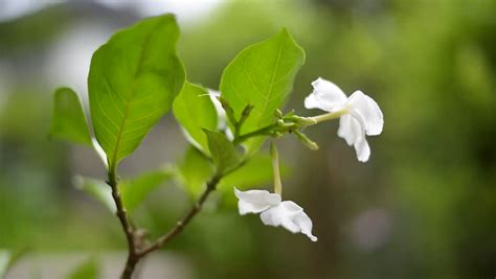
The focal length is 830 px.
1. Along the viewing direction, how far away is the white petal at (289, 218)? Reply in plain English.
The estimated depth of the white petal at (289, 218) from the camera is 21.8 centimetres.
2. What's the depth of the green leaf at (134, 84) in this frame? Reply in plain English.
Relative to the camera, the green leaf at (134, 84) sits at a depth of 22.2 centimetres.
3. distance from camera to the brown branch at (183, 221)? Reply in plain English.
Looking through the camera, the brown branch at (183, 221) is about 26.5 centimetres away.
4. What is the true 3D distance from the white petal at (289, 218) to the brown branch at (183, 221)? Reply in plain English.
The Euclidean distance from the white petal at (289, 218) to the brown branch at (183, 221) measures 5.7 centimetres.
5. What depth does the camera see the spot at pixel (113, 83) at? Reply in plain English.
From the lens, the spot at pixel (113, 83) is about 22.4 centimetres away.
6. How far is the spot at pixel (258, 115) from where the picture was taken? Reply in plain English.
Measured from the camera, the spot at pixel (258, 115) is 24.9 centimetres away.
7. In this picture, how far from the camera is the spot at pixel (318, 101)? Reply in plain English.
In this image, the depth of the spot at pixel (318, 101) is roughly 23.7 centimetres.
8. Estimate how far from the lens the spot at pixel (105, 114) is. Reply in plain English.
The spot at pixel (105, 114) sits 23.1 centimetres from the camera.
